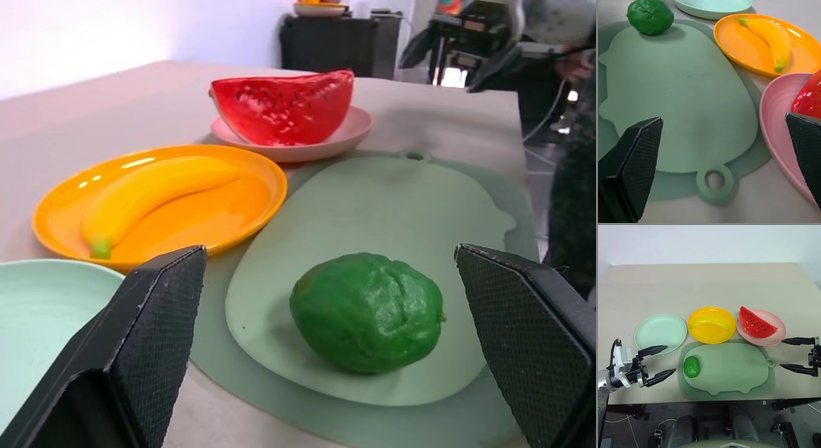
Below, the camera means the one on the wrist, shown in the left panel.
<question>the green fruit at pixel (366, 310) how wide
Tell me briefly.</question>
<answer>6.7 cm or so.</answer>
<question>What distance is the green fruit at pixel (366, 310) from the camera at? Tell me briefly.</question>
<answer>Maybe 15.5 cm.</answer>
